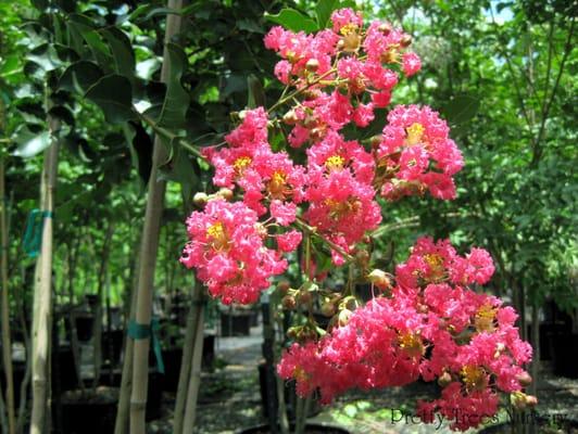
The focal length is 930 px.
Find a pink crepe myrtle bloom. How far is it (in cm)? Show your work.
Position in the image: (230, 252)
Opposite edges: (204, 208), (258, 297)
Size in the image = √((258 − 204)² + (297 − 208)²) = 104 px
Actual size ≈ 4.0 cm
Distance = focal length × actual size / size in the image = 930 × 4.0 / 104 = 35.8 cm
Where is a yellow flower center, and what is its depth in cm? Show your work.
Position in the image: (342, 207)
Opposite edges: (329, 208), (360, 204)
Size in the image = √((360 − 329)² + (208 − 204)²) = 31 px
Actual size ≈ 1.3 cm
Distance = focal length × actual size / size in the image = 930 × 1.3 / 31 = 39.0 cm
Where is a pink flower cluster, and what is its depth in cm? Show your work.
Position in the image: (331, 158)
Opposite edges: (212, 293), (410, 39)
Size in the image = √((410 − 212)² + (293 − 39)²) = 322 px
Actual size ≈ 13.9 cm
Distance = focal length × actual size / size in the image = 930 × 13.9 / 322 = 40.1 cm
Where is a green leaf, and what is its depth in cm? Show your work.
Position in the image: (175, 91)
Opposite edges: (173, 127), (177, 46)
Size in the image = √((177 − 173)² + (127 − 46)²) = 81 px
Actual size ≈ 3.8 cm
Distance = focal length × actual size / size in the image = 930 × 3.8 / 81 = 43.6 cm
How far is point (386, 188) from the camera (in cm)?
40.4
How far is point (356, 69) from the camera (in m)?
0.407
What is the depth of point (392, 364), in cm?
36.9
